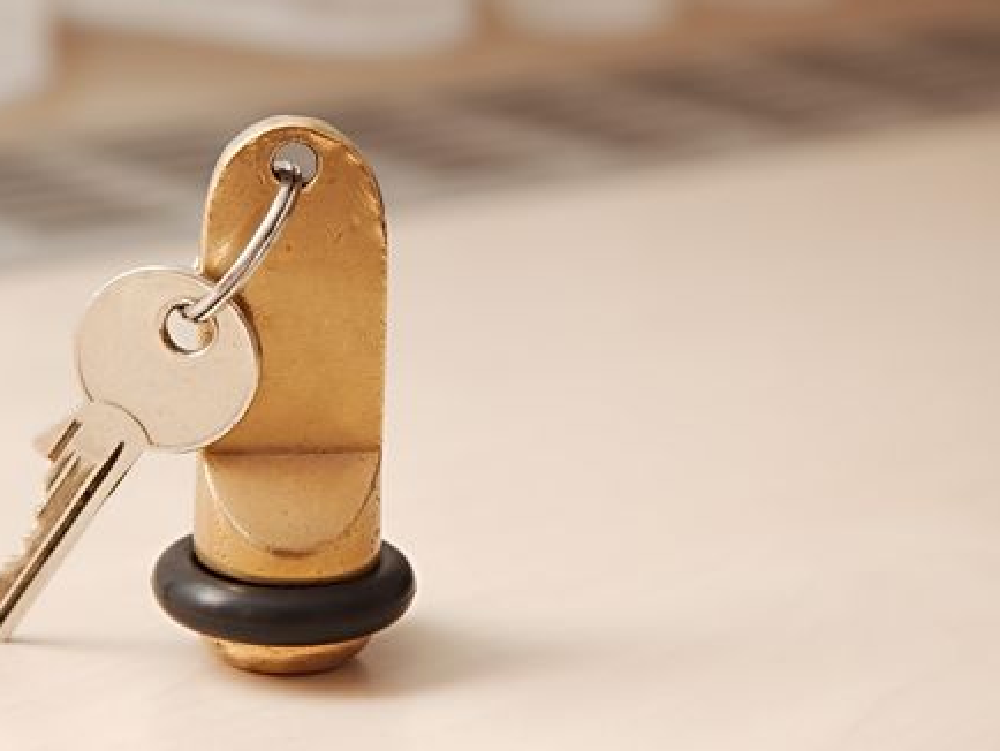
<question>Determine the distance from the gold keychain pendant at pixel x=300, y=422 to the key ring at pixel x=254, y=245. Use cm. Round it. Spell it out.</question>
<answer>three centimetres</answer>
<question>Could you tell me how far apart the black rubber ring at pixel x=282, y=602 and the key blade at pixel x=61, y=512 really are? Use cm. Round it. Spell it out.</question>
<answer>four centimetres</answer>
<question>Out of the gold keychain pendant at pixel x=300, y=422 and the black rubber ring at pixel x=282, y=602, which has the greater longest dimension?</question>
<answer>the gold keychain pendant</answer>
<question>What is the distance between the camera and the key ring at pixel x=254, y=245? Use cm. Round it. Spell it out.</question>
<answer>fifty-three centimetres</answer>
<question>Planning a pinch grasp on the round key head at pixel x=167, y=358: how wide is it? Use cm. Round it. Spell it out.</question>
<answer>three centimetres</answer>
